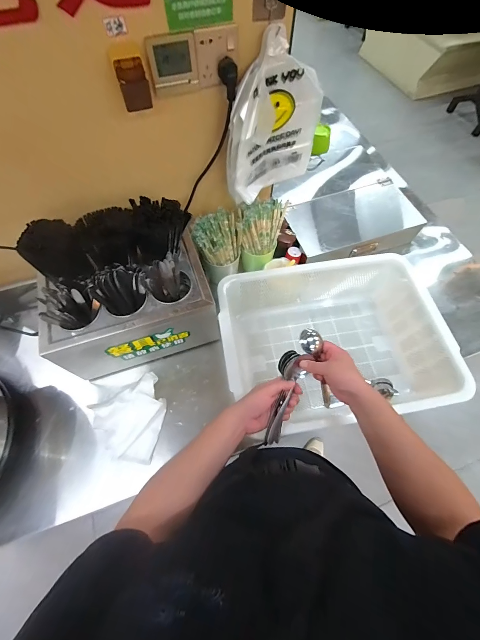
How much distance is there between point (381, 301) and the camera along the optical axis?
88.9 cm

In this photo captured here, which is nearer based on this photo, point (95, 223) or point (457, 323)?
point (95, 223)

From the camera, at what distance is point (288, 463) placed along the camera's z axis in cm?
44.4

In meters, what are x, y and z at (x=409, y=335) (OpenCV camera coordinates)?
(0.483, 0.045, 0.818)

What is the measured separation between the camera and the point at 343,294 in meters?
0.93

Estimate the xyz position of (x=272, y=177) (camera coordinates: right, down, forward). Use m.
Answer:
(0.091, -0.402, 0.809)

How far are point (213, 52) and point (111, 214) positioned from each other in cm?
38.0

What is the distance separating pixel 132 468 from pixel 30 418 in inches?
13.65

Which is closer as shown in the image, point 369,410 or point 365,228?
point 369,410

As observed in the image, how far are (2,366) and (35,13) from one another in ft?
2.70

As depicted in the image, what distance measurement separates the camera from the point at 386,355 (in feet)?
2.81

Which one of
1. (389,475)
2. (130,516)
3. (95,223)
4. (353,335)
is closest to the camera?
(130,516)

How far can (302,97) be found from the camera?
2.152 ft

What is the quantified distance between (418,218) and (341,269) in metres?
0.38

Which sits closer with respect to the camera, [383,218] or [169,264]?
[169,264]

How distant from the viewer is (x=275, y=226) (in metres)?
0.86

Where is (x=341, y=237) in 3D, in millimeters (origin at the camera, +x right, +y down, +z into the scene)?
(353, -287, 994)

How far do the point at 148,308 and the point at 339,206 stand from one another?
0.76 meters

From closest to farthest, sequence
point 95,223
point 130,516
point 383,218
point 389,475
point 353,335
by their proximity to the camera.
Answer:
1. point 130,516
2. point 389,475
3. point 95,223
4. point 353,335
5. point 383,218

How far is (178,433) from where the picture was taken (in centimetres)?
75.9

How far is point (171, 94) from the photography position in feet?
1.90

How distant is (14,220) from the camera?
86.6 cm

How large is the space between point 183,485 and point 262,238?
66.3 cm
